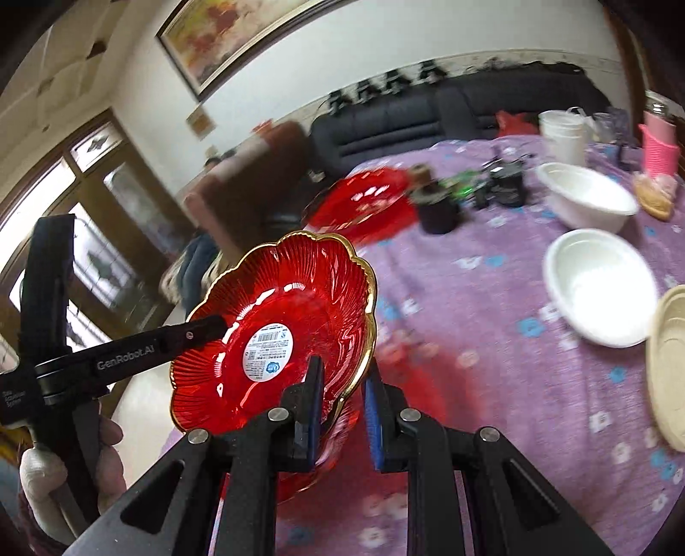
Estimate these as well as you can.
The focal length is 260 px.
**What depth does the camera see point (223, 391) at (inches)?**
About 6.8 in from the camera.

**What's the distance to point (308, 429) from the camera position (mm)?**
That's 74 mm.

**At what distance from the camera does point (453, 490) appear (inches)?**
1.8 in from the camera.

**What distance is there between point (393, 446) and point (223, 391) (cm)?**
Just about 14.8 cm.

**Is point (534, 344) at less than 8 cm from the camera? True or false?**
False.

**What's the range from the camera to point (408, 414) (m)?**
0.077 m, roughly.

